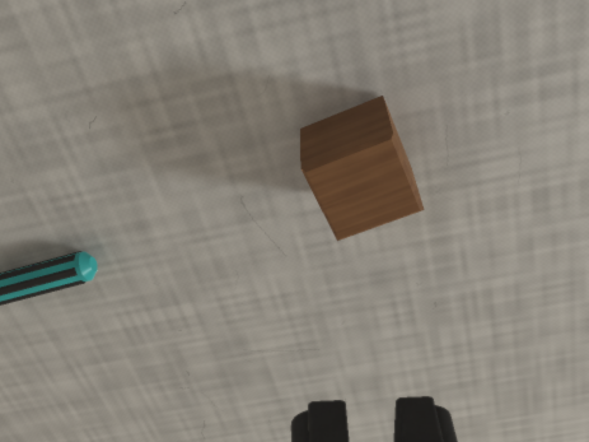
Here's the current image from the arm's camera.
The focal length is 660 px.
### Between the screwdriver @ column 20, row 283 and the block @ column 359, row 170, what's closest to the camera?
block

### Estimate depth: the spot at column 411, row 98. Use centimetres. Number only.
23.7

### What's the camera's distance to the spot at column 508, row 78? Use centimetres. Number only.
23.3

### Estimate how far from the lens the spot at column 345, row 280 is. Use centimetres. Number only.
28.3

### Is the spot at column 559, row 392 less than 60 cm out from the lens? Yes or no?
yes

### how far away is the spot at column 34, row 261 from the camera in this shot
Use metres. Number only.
0.277

